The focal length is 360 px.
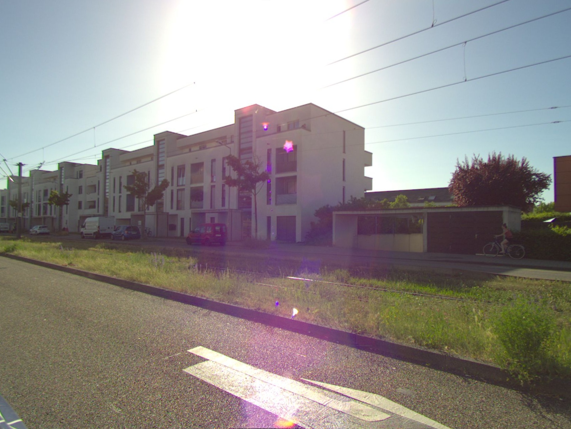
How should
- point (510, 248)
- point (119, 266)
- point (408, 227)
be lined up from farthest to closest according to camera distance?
point (408, 227)
point (510, 248)
point (119, 266)

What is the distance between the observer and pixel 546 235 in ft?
57.7

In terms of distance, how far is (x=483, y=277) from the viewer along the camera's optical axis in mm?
10226

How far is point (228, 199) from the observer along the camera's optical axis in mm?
36945

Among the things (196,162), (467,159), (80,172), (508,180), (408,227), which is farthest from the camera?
(80,172)

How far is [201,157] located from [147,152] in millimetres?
14336

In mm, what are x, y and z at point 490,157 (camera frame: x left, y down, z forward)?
(-15092, -4090, 27022)

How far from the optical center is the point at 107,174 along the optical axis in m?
54.2

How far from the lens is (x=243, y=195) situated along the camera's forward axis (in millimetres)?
35768

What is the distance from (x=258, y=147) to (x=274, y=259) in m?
21.4

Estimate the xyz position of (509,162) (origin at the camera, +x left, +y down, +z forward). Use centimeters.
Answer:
(-1581, -357, 2600)

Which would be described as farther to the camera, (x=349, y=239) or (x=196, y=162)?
(x=196, y=162)

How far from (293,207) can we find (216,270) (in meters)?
20.9

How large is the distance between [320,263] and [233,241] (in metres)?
17.7

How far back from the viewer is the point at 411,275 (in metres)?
10.9

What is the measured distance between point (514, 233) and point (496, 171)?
9.83 meters

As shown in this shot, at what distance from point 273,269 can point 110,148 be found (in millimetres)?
51883

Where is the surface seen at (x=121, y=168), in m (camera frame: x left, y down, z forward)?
(24.60, -6.62, 51.99)

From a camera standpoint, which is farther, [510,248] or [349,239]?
[349,239]

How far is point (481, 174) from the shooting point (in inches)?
1048

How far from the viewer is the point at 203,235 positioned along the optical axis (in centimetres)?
2729

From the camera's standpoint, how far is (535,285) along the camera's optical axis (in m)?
8.90
